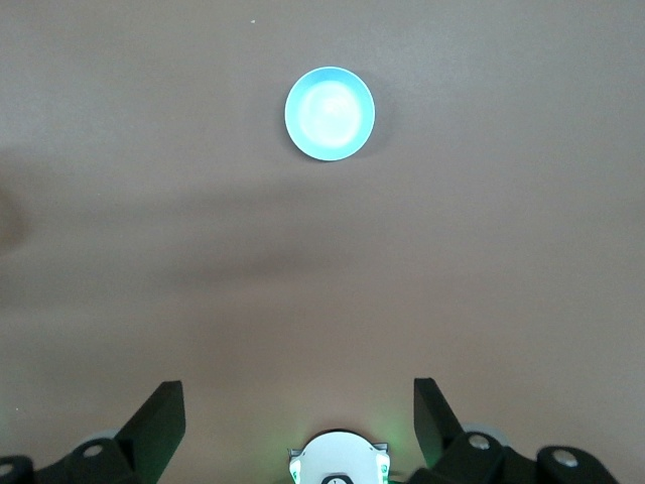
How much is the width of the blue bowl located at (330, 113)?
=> 4.9 inches
